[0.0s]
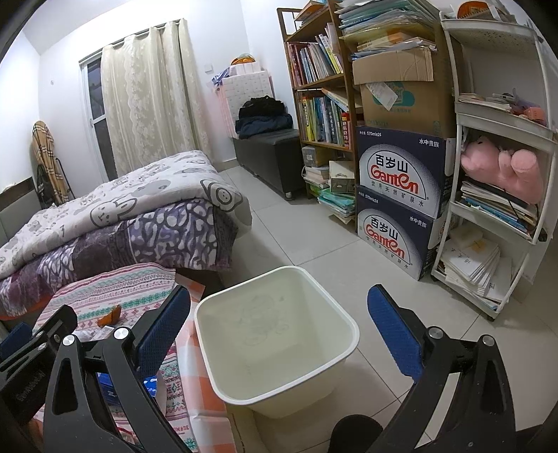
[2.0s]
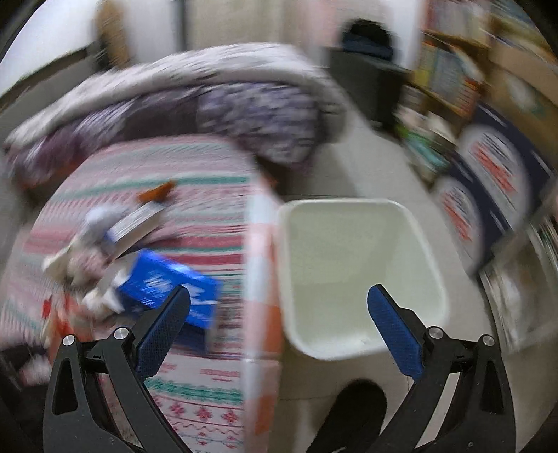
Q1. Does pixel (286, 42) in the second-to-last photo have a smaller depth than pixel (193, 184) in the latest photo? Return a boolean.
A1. false

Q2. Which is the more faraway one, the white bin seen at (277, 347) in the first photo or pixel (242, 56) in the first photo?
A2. pixel (242, 56) in the first photo

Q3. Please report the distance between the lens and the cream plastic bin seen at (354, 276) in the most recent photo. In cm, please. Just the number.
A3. 47.2

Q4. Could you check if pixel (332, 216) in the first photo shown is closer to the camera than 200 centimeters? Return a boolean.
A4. true

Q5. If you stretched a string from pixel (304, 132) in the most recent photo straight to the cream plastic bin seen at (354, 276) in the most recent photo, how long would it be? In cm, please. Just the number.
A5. 35.7

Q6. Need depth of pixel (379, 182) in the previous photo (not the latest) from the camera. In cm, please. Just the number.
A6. 70.1

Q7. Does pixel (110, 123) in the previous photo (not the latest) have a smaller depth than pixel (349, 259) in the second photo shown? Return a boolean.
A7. false

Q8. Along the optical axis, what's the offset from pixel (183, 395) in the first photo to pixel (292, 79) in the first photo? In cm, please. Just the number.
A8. 78.6

